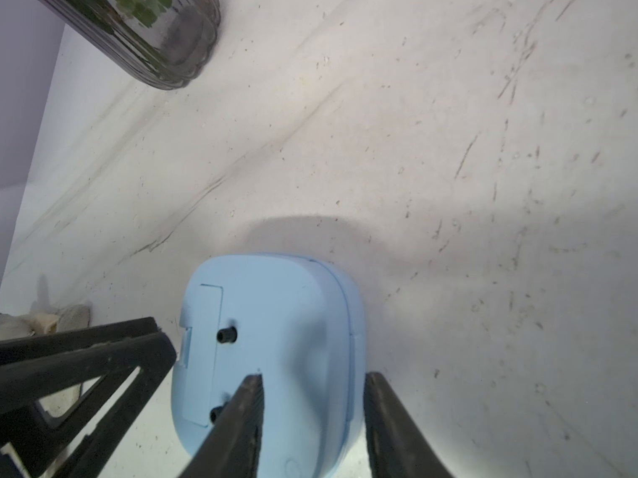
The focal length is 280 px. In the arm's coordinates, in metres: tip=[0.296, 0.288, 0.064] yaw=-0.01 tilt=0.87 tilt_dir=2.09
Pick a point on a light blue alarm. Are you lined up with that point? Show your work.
Light blue alarm: at (280, 302)
Where the gripper would land if lowered vertically: (324, 383)
Offset right in the image ≈ -0.019 m
Offset up in the image ≈ 0.026 m
Image right, in the arm's axes = (cos(yaw), sin(yaw)) = (cos(-0.01), sin(-0.01)) = (1.000, -0.010)
Image up, in the arm's axes = (-sin(yaw), cos(yaw)) = (0.010, 1.000)
Move = offset right · image right + offset up · image up = -0.019 · (1.000, -0.010) + 0.026 · (0.010, 1.000) = (-0.019, 0.026) m
New position = tip + move = (0.296, 0.288) + (-0.019, 0.026) = (0.277, 0.314) m
Distance to move = √((-0.019)² + 0.026²) = 0.032 m
Lined up (within 0.02 m)? 0.032 ≥ 0.02, so no
